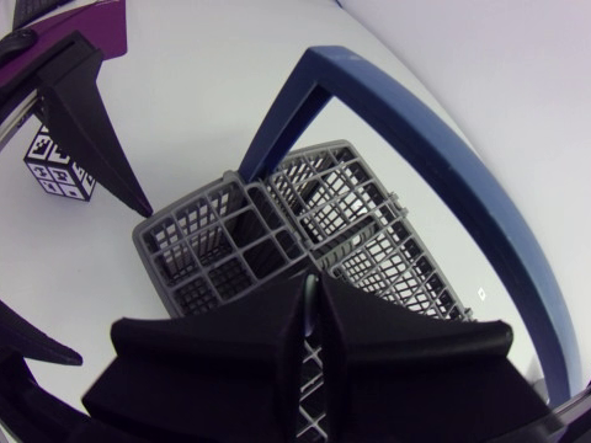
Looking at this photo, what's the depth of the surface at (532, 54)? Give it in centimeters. 30.1 cm.
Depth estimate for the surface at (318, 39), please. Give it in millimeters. That's 456 mm.
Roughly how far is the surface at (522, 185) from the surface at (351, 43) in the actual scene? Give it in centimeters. Just about 47.1 cm.
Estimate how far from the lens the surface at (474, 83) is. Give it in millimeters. Estimated at 433 mm.
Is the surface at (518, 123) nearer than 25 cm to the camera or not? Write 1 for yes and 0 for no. 0
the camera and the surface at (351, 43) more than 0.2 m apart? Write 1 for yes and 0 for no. 1
